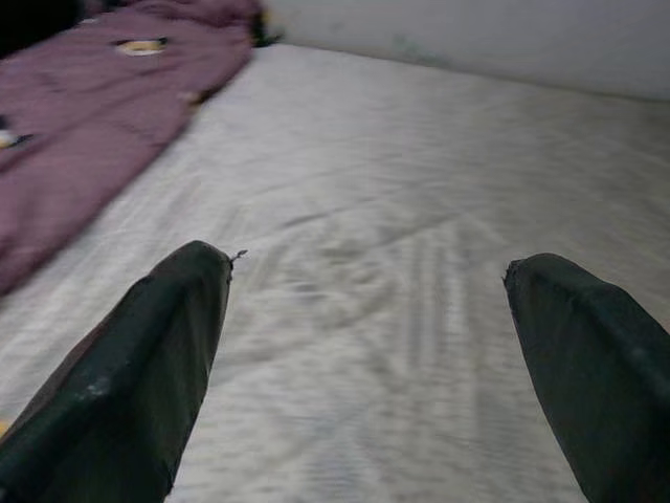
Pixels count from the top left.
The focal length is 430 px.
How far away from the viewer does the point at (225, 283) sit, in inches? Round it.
4 in

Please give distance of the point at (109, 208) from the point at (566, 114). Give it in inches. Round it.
41 in

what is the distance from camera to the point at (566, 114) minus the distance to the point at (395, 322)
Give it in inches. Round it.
22 in

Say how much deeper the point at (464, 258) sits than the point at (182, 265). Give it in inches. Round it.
21 in

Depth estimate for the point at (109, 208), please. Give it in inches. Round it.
24 in

